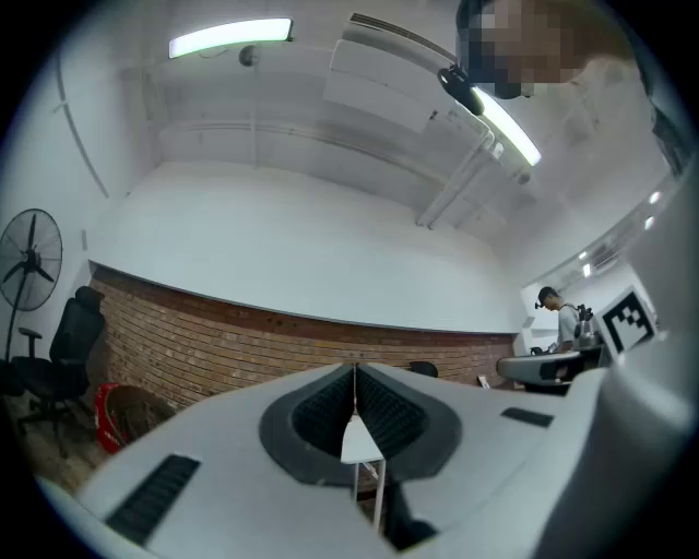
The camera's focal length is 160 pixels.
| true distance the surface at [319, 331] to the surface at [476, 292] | 1.889 m |
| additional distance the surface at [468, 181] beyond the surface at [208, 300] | 0.375 m |
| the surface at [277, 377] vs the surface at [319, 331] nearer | The surface at [277, 377] |
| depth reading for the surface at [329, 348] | 1.133 m |
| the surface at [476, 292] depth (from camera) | 1.742 m |
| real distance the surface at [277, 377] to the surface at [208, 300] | 0.767 m |
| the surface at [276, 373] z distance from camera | 0.951 m |
